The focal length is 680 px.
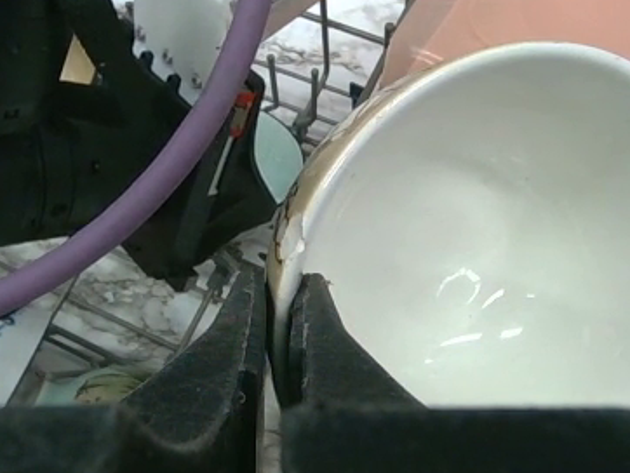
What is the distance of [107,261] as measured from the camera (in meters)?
0.49

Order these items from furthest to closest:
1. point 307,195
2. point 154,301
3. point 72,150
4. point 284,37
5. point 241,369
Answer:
1. point 284,37
2. point 154,301
3. point 72,150
4. point 307,195
5. point 241,369

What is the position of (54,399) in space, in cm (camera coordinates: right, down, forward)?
(-12.6, 7.9, 33.5)

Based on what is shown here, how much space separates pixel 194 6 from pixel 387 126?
0.11 meters

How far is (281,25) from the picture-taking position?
0.802 feet

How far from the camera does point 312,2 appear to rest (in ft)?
0.83

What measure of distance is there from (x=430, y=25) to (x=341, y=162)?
19.6 centimetres

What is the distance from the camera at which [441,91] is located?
0.14 meters

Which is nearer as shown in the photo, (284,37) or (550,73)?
(550,73)

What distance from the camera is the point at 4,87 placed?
0.19 metres

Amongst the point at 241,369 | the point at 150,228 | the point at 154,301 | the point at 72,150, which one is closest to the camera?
the point at 241,369

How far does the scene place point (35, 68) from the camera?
0.630 ft

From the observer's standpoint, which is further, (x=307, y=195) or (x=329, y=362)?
(x=307, y=195)

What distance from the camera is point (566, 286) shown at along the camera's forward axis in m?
0.18

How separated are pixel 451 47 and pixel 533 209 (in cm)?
13.6

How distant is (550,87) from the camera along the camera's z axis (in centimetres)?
15.2

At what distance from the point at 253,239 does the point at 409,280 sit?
0.30m

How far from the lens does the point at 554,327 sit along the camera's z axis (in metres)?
0.18

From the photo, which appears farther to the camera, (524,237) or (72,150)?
(72,150)

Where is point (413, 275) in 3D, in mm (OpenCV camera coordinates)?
(26, 10, 180)

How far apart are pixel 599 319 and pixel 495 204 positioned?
4.1 centimetres

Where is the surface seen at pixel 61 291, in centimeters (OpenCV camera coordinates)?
(-17.9, 3.8, 48.4)
